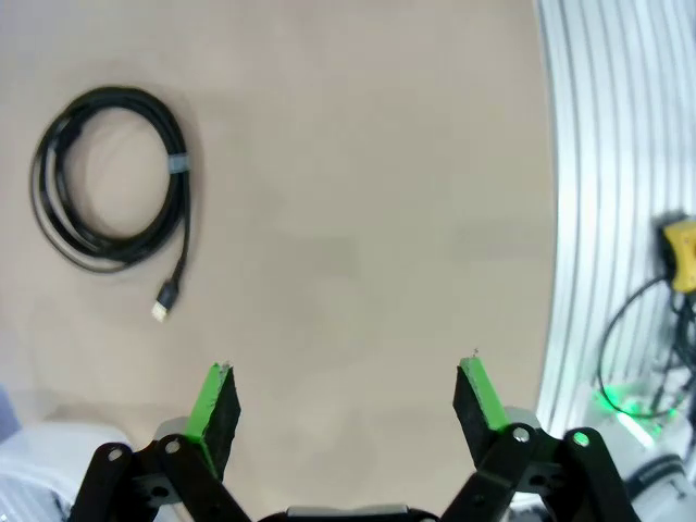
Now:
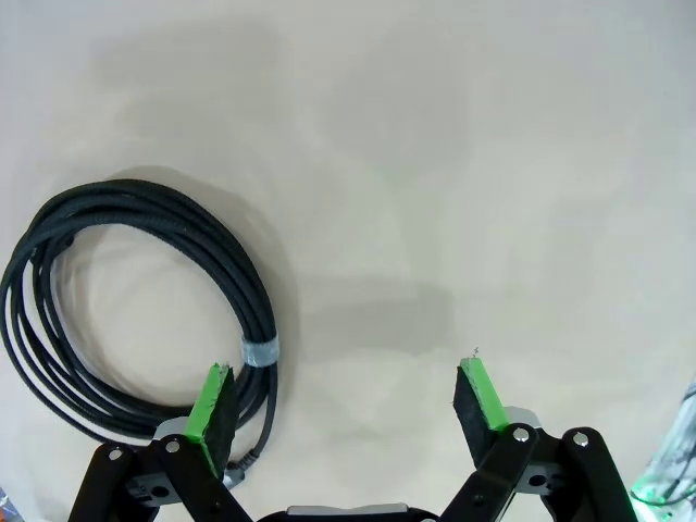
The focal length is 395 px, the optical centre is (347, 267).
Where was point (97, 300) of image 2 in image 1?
[92, 165]
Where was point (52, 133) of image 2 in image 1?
[73, 74]
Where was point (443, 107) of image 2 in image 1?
[267, 15]
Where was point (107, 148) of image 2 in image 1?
[103, 75]
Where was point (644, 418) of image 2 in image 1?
[510, 225]
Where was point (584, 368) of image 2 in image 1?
[412, 164]
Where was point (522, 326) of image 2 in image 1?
[344, 131]
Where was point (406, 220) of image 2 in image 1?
[254, 76]
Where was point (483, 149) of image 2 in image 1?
[292, 31]
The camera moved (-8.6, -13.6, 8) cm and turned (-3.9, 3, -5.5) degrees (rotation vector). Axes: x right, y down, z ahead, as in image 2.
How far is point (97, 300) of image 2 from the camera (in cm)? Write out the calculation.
In image 1: (92, 165)
Lens distortion: too large to triangulate
Depth by eye ≈ 16.7 cm
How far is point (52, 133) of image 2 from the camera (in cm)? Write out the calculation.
In image 1: (73, 74)
Lens distortion: too large to triangulate
Depth by eye ≈ 14.0 cm
